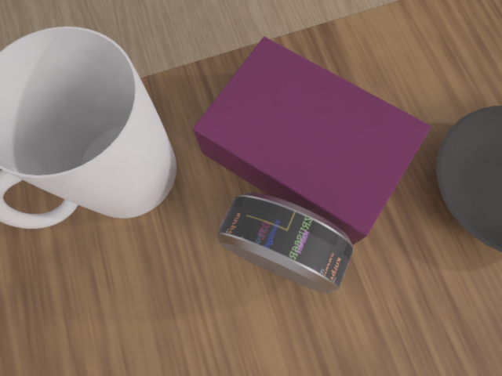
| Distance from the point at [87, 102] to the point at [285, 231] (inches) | 7.1 |
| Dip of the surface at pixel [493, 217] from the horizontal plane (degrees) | 2 |
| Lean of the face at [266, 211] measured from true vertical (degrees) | 67 |
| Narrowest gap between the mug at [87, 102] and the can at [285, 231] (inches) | 2.2 |
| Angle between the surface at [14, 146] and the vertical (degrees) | 2 |
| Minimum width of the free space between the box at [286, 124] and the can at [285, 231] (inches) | 0.4 |
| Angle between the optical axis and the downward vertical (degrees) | 17 |
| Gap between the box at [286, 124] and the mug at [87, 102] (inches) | 0.8 |
